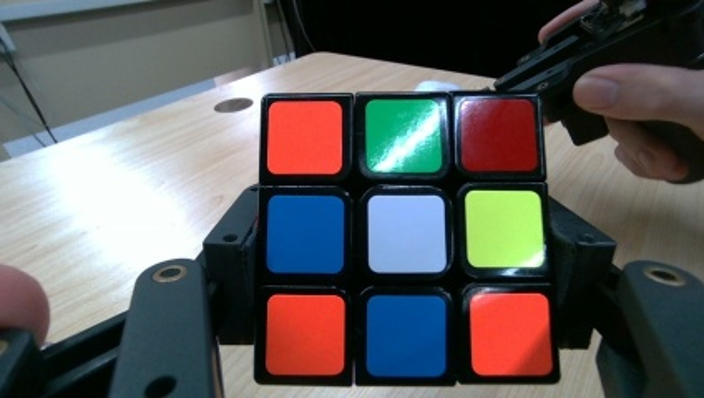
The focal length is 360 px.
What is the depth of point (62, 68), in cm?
125.8
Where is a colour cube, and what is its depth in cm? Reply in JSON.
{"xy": [404, 284], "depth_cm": 7.6}
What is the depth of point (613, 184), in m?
0.275
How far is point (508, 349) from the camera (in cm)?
7.3
